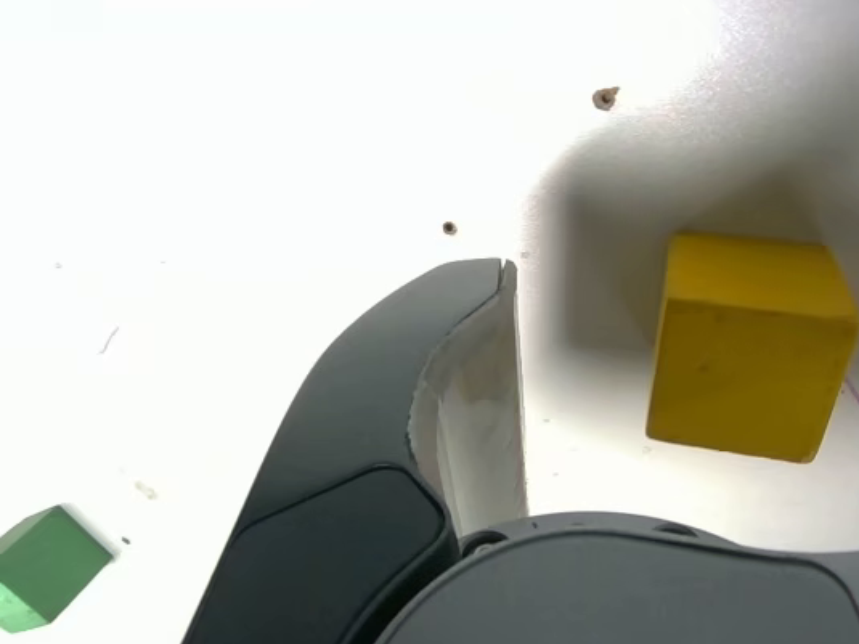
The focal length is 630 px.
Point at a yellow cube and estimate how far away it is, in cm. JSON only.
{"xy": [750, 347], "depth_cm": 13.9}
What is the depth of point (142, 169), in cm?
20.2
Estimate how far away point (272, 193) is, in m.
0.195
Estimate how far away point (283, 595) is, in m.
0.064
